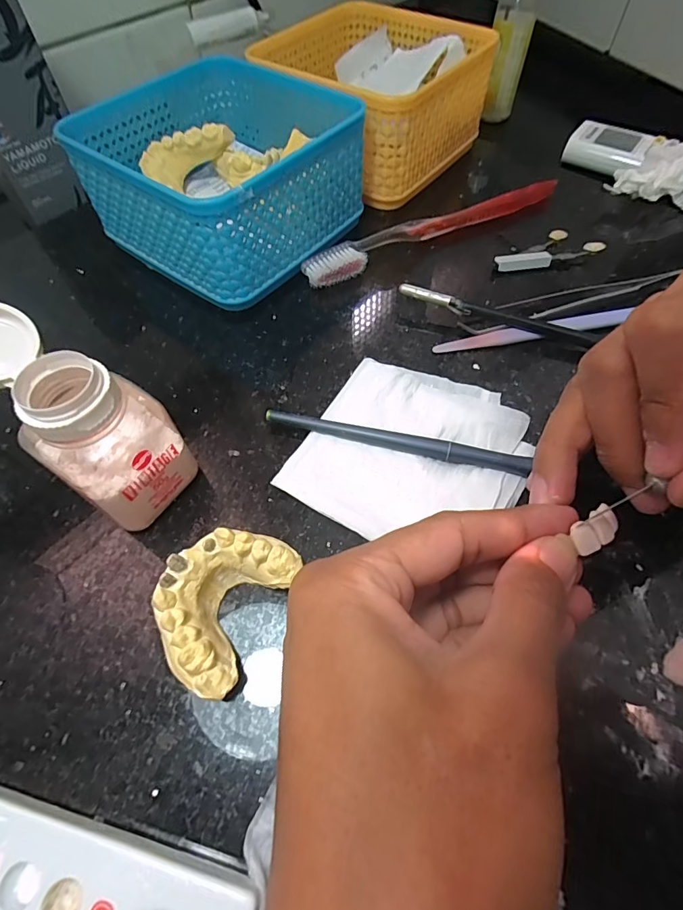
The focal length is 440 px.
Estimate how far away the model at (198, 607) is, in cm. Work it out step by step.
Edges: (273, 537), (188, 691)
Real size parallel to the image plane ≈ 6.3 cm
Size in the image = √((273 - 188)² + (691 - 537)²) = 176 px
Distance = focal length · real size / size in the image = 440 · 6.3 / 176 = 15.8 cm
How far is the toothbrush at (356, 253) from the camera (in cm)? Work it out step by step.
Edges: (304, 276), (554, 192)
Real size parallel to the image plane ≈ 16.8 cm
Size in the image = √((554 - 304)² + (276 - 192)²) = 264 px
Distance = focal length · real size / size in the image = 440 · 16.8 / 264 = 28.0 cm
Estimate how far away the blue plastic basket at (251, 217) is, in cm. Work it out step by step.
Edges: (55, 137), (363, 137)
Real size parallel to the image plane ≈ 18.8 cm
Size in the image = 363 - 55 = 308 px
Distance = focal length · real size / size in the image = 440 · 18.8 / 308 = 26.9 cm
